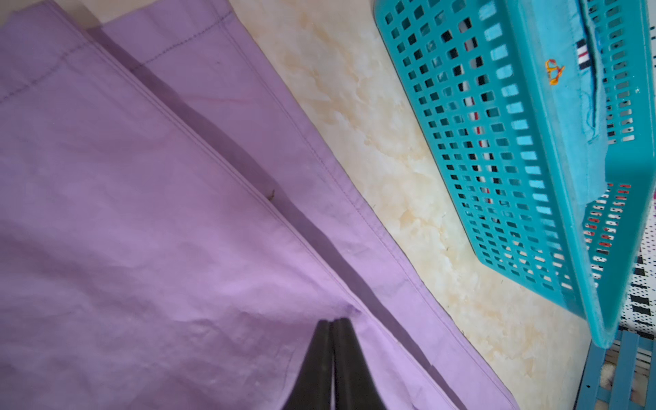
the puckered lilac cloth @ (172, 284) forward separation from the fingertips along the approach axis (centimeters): 2.3
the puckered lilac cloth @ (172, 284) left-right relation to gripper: left
